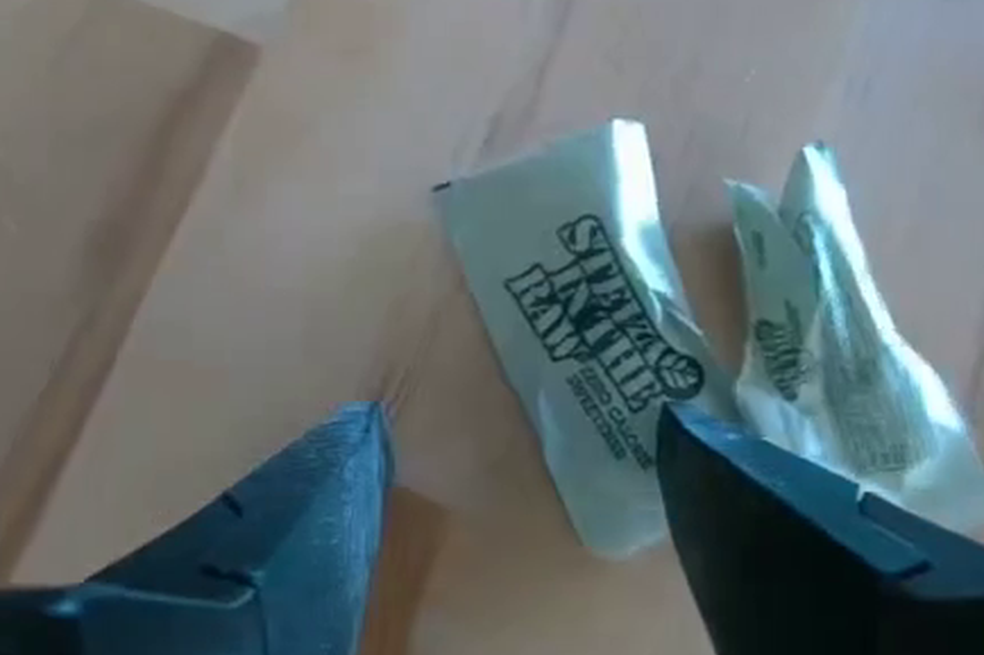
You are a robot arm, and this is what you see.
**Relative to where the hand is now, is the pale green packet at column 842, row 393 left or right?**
Right.

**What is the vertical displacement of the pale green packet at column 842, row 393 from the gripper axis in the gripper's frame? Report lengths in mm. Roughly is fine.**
Up: 5 mm.

